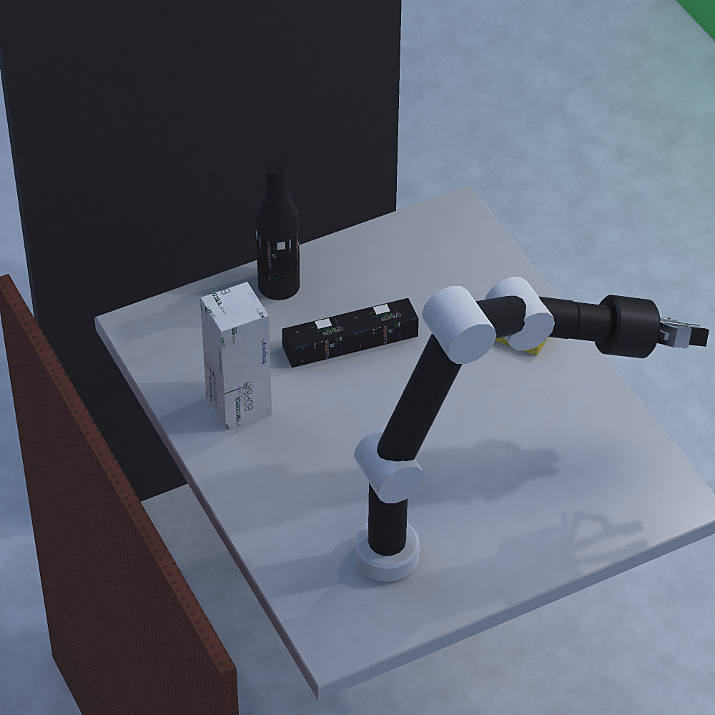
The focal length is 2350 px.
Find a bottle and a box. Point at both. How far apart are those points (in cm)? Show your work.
Bottle: at (277, 237), depth: about 325.3 cm
Box: at (237, 355), depth: about 308.1 cm
Difference in the image plane: about 17.1 cm
Depth difference = 325.3 - 308.1 = 17.2 cm
Total distance = sqrt(difference in the image plane^2 + depth difference^2) = sqrt(17.1^2 + 17.2^2) = 24.3 cm
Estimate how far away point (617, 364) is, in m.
4.291
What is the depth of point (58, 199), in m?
3.483
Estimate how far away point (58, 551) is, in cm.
345.6
